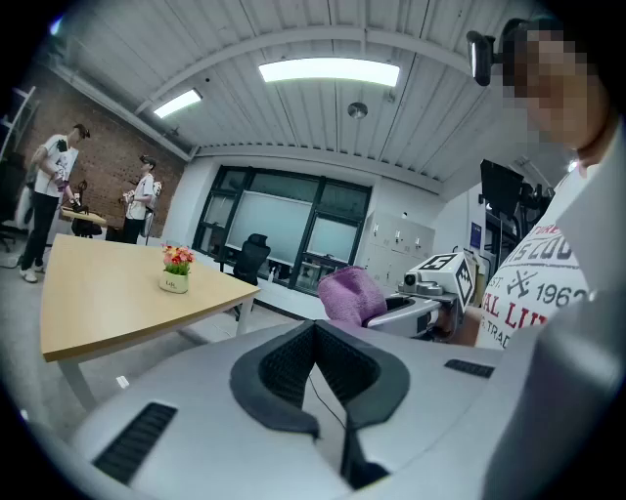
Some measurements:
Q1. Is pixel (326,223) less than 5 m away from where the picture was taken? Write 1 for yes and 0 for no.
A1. 1

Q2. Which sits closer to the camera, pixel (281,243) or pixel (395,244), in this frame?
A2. Pixel (395,244)

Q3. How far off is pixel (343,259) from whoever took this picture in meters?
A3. 2.63 m

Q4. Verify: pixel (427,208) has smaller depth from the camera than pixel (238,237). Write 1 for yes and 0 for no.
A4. 1

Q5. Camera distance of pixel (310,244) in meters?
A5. 2.75 m

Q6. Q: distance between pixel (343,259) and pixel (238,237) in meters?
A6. 2.19 m

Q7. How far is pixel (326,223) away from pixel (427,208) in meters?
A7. 1.86 m

